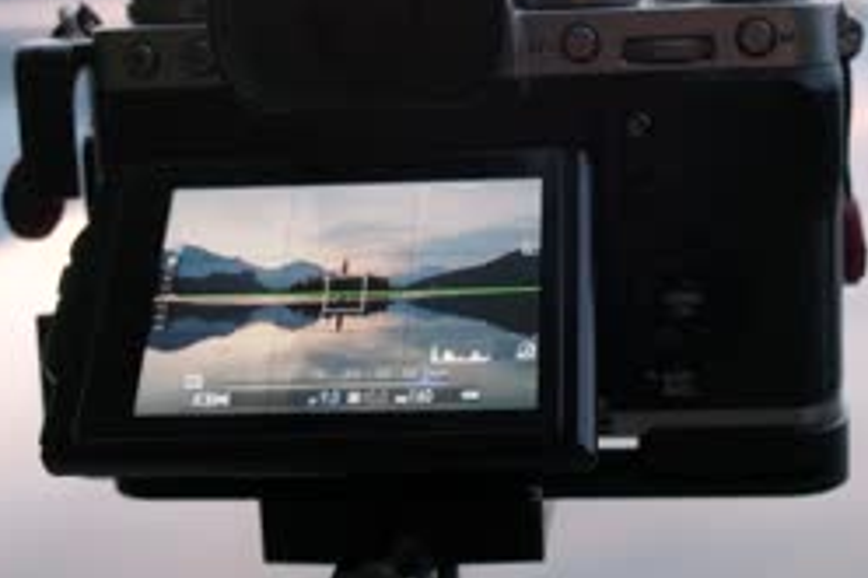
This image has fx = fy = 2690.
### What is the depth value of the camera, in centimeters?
About 43.3 centimeters.

